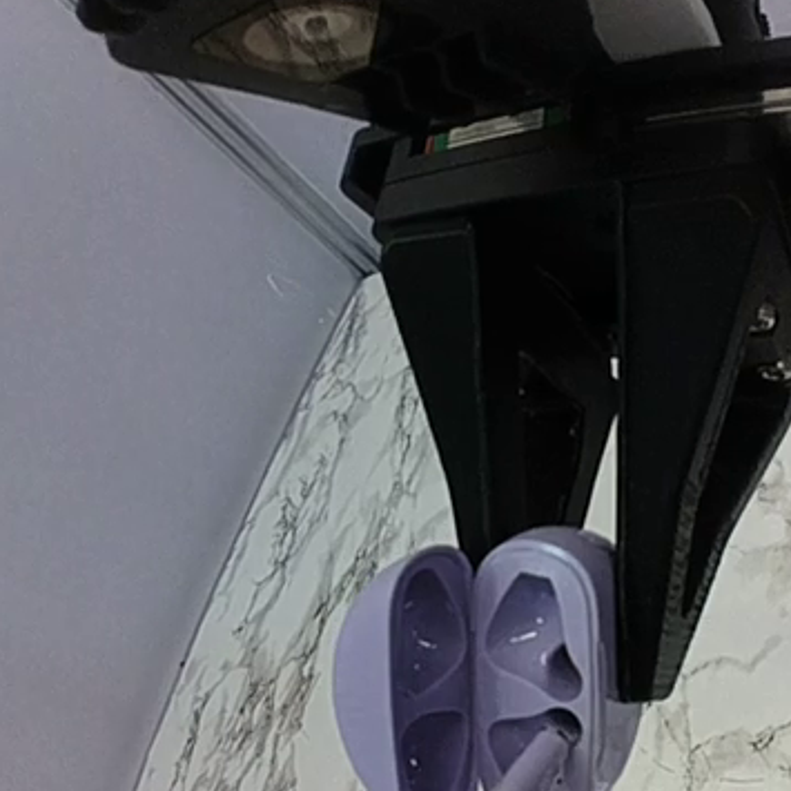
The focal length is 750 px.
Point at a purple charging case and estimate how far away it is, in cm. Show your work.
Position in the image: (462, 662)
Edge pixels: (337, 715), (613, 668)
Apparent size = sqrt((613 - 337)^2 + (715 - 668)^2) = 280 px
Real size ≈ 4.2 cm
Distance from the camera = focal length * real size / apparent size = 750 * 4.2 / 280 = 11.2 cm
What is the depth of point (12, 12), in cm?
60.8
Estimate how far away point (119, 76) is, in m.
0.711
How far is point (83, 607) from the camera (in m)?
0.651
